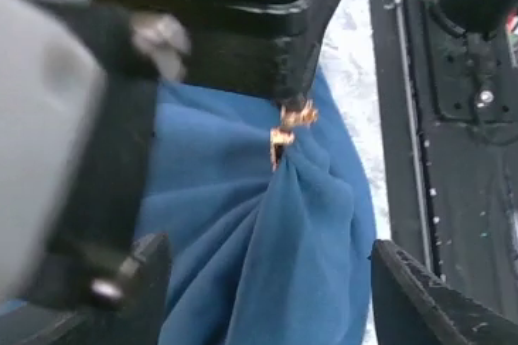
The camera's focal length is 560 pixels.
Input: After going 2 centimetres forward, am I still short of the blue cloth at pixel column 262, row 331? Yes or no?
Output: no
Input: Is the blue cloth at pixel column 262, row 331 on the gripper's line, within 3.1 centimetres? Yes or no?
Output: no
